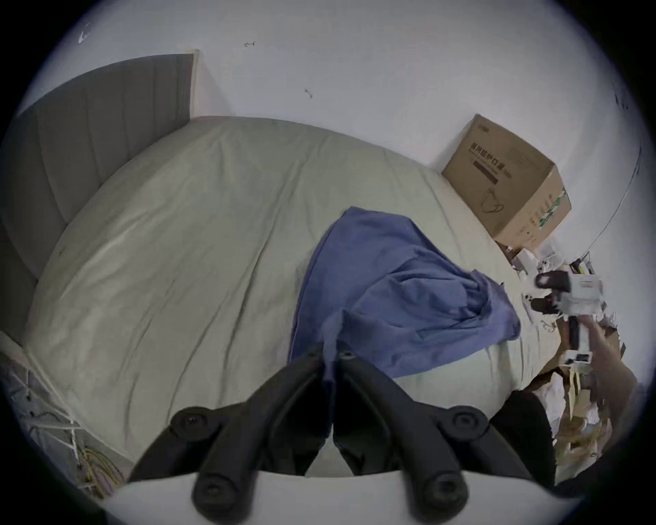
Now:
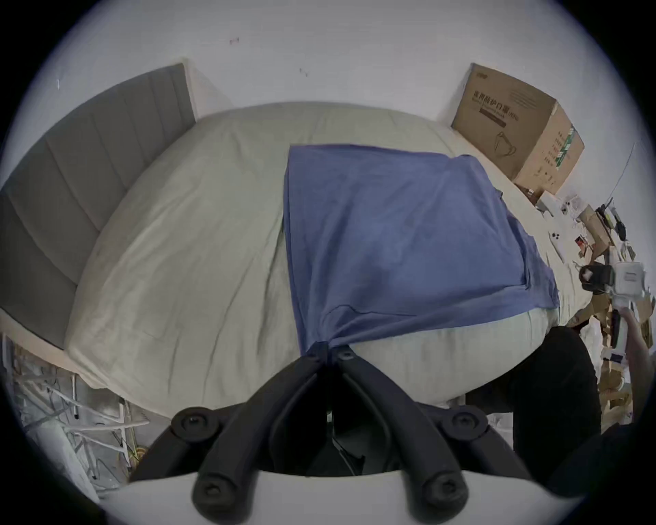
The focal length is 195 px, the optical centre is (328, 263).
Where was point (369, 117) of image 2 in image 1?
[363, 153]
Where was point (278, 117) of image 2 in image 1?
[272, 136]
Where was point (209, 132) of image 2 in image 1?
[200, 136]
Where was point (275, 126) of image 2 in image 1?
[266, 147]
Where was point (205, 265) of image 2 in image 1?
[165, 304]
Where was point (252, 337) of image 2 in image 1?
[208, 395]
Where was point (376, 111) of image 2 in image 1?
[371, 148]
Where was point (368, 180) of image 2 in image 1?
[349, 231]
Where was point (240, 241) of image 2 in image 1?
[203, 283]
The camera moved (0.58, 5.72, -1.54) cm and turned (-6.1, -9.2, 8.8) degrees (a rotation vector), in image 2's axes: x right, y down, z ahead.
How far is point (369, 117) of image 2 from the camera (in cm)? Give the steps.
Same point in image 1: (363, 153)
Lens distortion: too large to triangulate
Estimated depth ≈ 65.2 cm
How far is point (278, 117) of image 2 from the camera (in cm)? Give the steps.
Same point in image 1: (272, 136)
Lens distortion: too large to triangulate
Estimated depth ≈ 58.7 cm
